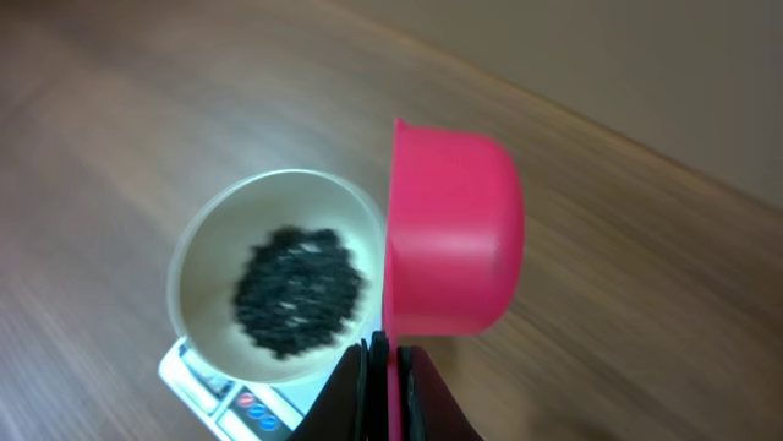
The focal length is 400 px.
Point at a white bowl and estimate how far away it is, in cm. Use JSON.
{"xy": [302, 197], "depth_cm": 35.4}
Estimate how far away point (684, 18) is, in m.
0.308
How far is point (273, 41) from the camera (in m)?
0.547
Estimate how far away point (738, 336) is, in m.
0.341
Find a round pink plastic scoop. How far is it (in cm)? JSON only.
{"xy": [455, 233], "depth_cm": 12.3}
